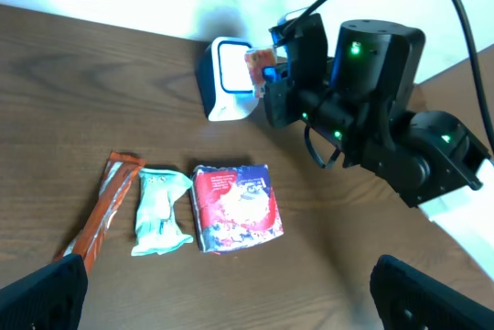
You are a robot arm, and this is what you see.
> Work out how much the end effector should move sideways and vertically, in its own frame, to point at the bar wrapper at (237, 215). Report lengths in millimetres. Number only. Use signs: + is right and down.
[+13, +184]
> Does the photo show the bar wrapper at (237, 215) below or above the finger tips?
above
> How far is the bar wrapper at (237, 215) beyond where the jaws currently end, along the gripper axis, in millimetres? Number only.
286
